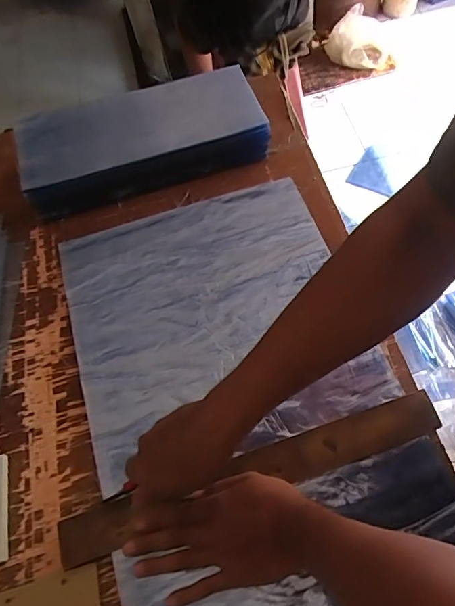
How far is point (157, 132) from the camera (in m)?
0.688
